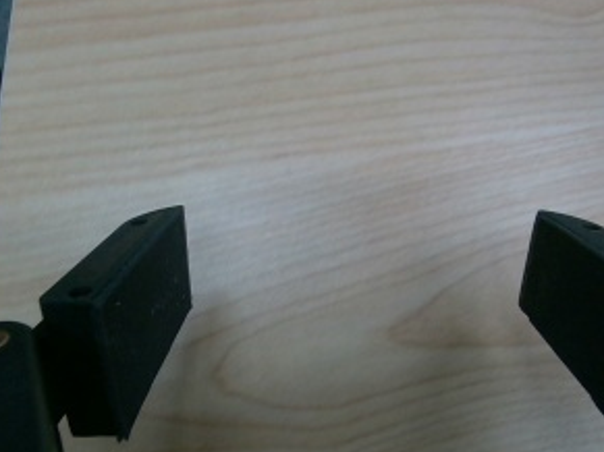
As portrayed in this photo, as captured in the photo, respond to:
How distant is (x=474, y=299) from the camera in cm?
11.4

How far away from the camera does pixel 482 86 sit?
0.14 m

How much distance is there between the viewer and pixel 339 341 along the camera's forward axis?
11.0 cm

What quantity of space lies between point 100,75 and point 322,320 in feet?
0.34

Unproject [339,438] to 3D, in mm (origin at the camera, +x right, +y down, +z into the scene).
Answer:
(8, 48, 101)

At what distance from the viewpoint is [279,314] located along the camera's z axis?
0.369 feet

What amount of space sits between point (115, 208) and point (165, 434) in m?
0.06

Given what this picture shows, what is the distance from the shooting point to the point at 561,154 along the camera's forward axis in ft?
0.43

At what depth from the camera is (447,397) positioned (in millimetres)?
104

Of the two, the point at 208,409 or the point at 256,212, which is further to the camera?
the point at 256,212

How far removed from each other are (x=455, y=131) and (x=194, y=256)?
0.279ft

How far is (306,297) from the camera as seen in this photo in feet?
0.38

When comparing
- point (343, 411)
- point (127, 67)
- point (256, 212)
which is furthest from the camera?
point (127, 67)

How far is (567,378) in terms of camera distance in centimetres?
10.6

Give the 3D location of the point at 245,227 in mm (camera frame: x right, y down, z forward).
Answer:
(-15, 0, 122)

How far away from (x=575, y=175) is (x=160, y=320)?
0.12 m

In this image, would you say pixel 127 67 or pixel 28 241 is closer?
pixel 28 241

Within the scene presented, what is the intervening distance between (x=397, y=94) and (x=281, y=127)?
1.53 inches

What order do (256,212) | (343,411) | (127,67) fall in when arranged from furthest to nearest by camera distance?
(127,67), (256,212), (343,411)

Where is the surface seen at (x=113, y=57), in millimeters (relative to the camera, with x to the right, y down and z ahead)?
(-61, -55, 147)

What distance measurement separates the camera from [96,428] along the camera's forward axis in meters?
0.07

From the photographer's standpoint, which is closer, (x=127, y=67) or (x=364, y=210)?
(x=364, y=210)
